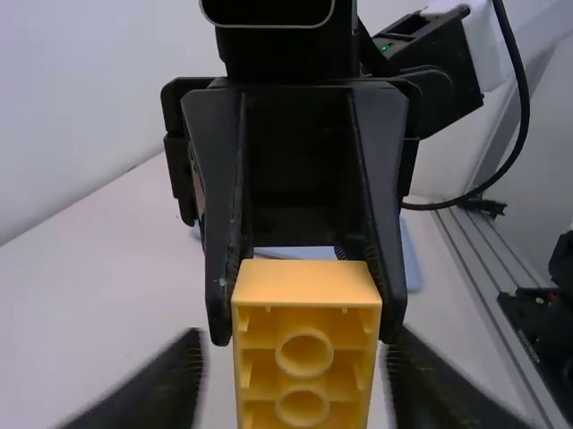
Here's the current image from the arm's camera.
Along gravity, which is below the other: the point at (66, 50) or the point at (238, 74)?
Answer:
the point at (66, 50)
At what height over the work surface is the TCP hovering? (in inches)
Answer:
9.4 inches
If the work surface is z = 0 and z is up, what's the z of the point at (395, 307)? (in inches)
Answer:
10.4 inches
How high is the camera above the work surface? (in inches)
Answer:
12.3 inches
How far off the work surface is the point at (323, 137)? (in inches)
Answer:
11.0 inches
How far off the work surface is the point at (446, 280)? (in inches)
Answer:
0.0 inches
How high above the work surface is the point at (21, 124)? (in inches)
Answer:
5.4 inches
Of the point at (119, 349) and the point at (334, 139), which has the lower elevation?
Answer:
the point at (119, 349)
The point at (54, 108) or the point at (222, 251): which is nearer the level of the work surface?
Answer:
the point at (54, 108)
